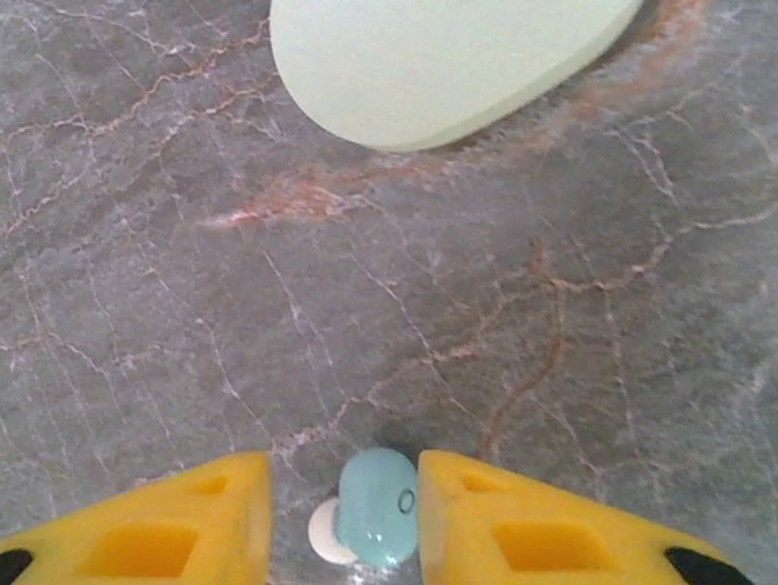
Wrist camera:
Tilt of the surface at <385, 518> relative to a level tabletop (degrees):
23 degrees
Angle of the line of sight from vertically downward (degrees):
21 degrees
